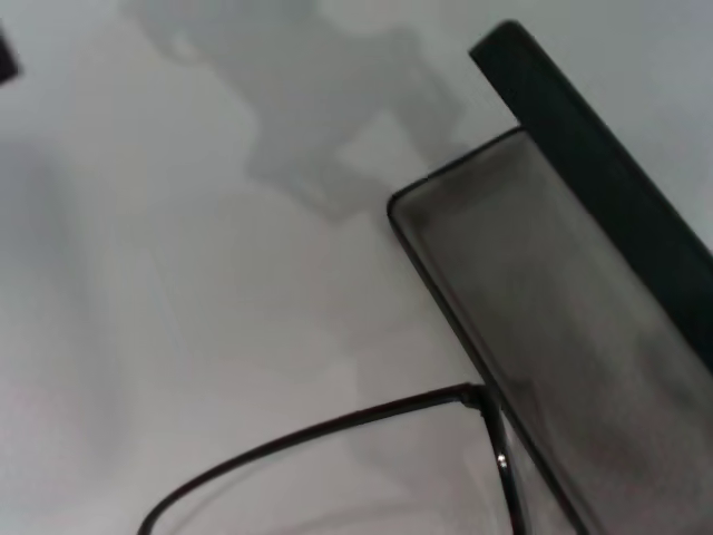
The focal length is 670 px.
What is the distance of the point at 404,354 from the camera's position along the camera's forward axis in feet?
0.81

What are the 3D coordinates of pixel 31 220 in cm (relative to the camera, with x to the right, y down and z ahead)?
(-14.3, -2.1, 29.4)

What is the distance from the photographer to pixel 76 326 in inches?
10.77

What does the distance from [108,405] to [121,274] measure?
5.2 cm

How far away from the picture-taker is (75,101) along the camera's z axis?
311 mm

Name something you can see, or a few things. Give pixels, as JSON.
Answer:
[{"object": "case", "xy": [536, 302]}]

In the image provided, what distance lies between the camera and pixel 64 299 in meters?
0.28

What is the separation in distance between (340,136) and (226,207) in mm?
56

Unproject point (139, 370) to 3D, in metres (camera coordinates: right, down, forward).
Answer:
(-0.087, 0.039, 0.263)

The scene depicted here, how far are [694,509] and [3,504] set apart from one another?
0.802 ft

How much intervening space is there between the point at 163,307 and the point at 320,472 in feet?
0.29

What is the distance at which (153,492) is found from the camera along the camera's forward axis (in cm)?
24.8

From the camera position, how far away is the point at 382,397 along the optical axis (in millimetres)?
245

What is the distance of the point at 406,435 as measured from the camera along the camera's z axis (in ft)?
0.80

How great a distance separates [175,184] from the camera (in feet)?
0.94
